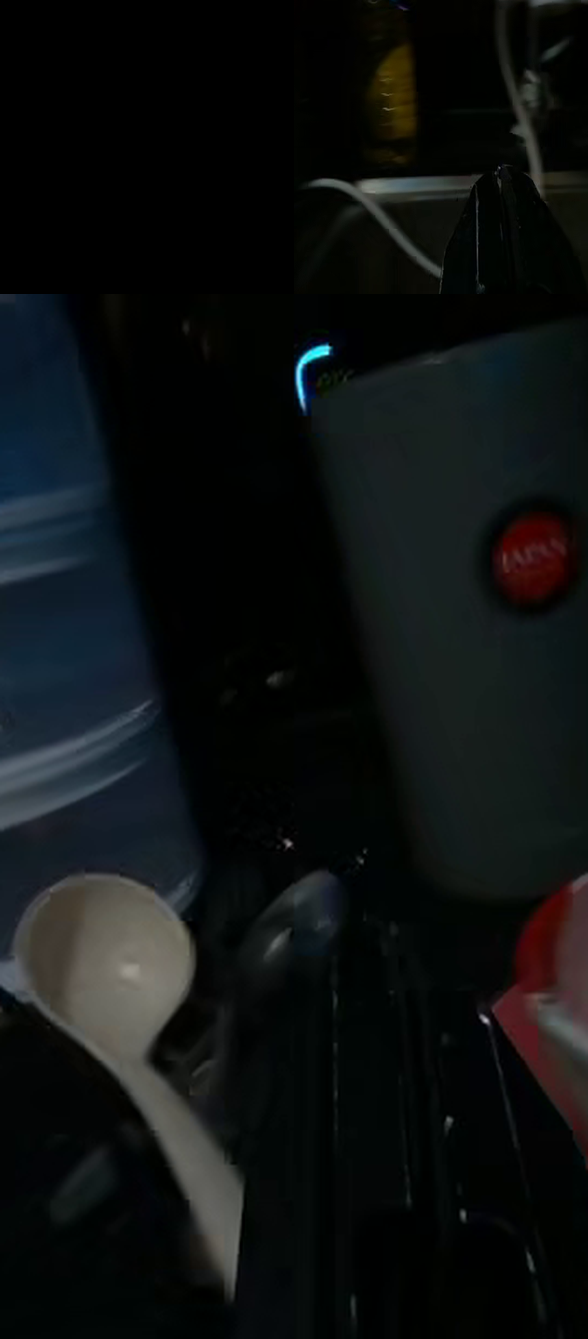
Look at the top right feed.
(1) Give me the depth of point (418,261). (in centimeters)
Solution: Its depth is about 44.0 centimeters.
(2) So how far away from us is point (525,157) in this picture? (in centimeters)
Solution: Looks like 47.8 centimeters.
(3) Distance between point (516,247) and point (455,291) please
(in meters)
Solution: Estimated: 0.015 meters.
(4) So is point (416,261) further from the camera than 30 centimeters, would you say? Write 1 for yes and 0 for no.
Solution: 1
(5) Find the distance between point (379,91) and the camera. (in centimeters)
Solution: The camera is 47.9 centimeters from point (379,91).
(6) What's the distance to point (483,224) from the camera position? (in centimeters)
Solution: Roughly 7.9 centimeters.
